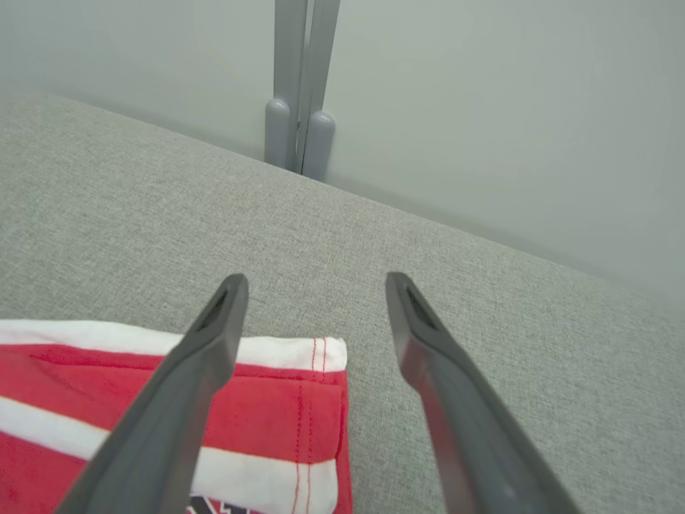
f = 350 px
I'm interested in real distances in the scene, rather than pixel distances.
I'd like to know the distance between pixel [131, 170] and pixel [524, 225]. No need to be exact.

549mm.

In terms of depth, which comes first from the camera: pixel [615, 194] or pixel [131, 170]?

Pixel [131, 170].

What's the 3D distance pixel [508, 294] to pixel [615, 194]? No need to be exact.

373mm.

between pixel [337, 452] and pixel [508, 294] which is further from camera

Pixel [508, 294].

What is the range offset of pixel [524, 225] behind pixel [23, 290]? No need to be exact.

411mm.

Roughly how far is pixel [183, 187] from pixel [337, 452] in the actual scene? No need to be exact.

191mm.

